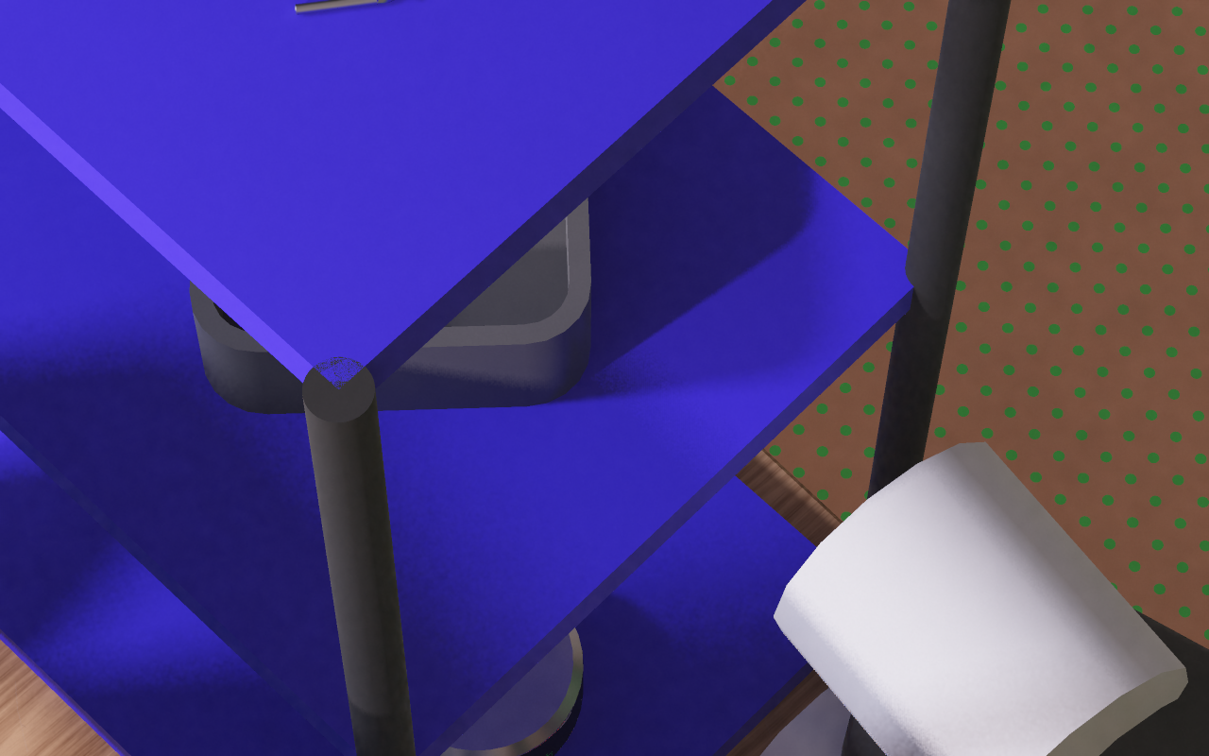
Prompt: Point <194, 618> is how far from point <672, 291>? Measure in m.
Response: 0.35 m

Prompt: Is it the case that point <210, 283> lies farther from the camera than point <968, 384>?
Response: no

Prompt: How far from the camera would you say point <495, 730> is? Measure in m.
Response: 1.55 m

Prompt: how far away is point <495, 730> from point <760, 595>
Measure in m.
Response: 0.14 m

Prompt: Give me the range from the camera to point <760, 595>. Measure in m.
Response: 1.61 m

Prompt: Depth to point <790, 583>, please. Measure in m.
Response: 1.28 m

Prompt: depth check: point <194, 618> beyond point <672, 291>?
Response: yes

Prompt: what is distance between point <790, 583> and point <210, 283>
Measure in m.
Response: 0.32 m

